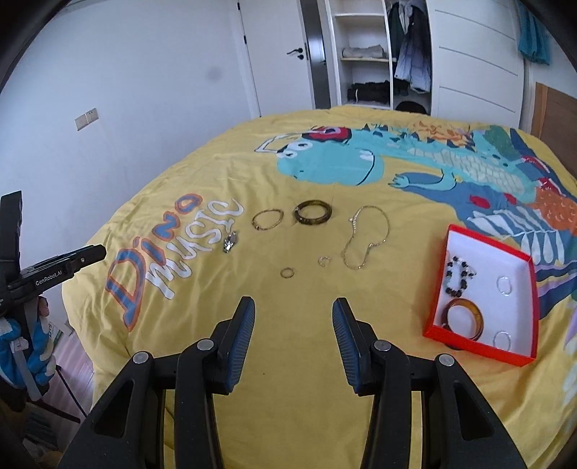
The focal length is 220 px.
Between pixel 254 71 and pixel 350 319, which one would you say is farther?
pixel 254 71

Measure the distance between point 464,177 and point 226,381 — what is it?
2.289 ft

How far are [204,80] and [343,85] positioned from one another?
1237 millimetres

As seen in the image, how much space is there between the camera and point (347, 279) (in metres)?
0.332

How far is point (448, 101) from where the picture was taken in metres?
0.959

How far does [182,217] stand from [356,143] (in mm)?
594

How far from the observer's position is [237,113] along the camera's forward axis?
200.9cm

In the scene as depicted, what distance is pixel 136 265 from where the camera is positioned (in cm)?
40.7

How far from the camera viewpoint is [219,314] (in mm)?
311

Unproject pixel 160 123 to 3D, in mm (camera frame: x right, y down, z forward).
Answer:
(-1013, -936, 1286)

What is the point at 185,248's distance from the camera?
42.4 cm

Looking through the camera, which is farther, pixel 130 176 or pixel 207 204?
pixel 130 176

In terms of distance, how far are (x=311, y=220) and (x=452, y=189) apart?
1.238 ft

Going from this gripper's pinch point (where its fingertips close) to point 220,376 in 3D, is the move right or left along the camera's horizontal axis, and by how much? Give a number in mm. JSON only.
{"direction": "left", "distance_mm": 26}

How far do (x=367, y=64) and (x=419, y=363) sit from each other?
2.060 m

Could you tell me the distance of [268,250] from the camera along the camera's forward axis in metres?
0.399

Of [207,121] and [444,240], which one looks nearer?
[444,240]

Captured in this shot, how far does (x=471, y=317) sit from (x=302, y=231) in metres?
0.336

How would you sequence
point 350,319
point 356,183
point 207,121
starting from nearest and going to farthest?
1. point 350,319
2. point 356,183
3. point 207,121

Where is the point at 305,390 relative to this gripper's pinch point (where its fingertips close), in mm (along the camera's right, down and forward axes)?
(13, 135, 96)

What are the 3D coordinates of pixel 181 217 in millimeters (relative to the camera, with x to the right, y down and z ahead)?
(-284, -73, 512)

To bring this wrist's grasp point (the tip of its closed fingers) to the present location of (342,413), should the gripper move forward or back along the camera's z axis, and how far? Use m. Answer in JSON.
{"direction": "forward", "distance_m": 0.069}

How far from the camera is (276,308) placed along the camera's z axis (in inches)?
12.28

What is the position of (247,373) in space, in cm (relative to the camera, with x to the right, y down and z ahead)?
(-5.7, 16.0, 24.4)

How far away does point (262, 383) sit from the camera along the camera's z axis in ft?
0.767

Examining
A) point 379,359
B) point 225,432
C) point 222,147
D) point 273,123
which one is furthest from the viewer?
point 273,123

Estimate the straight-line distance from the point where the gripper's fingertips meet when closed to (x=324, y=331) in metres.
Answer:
0.173
